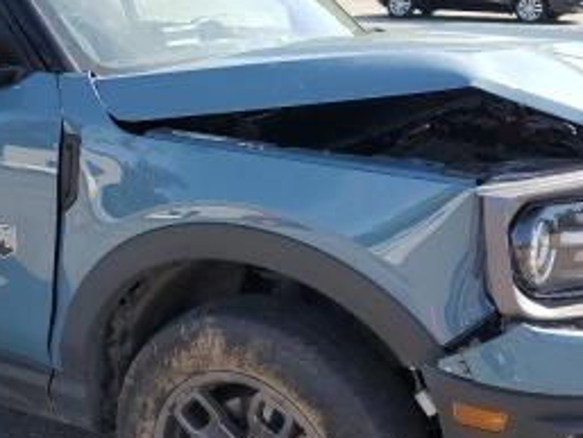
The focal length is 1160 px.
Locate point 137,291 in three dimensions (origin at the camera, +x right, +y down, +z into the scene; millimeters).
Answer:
(-411, 194, 3074)

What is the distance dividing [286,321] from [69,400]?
73 cm

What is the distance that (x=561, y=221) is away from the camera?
2.55m

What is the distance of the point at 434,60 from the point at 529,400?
2.54ft

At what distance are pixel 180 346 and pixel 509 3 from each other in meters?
21.0

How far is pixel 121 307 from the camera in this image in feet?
10.2

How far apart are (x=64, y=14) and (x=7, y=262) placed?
0.70m

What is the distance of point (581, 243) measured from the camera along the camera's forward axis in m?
2.57

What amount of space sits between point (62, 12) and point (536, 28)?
1.51 metres

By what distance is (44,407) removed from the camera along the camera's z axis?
3.20 meters

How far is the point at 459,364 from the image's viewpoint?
2536 mm

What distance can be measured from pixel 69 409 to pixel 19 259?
44 centimetres

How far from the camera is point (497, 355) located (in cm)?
250

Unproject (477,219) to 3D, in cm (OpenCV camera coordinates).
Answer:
(38, 0, 247)

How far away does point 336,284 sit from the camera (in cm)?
265

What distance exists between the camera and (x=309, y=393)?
273 centimetres

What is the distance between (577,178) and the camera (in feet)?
8.46

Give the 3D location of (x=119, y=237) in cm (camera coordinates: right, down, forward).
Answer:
(-44, 5, 293)
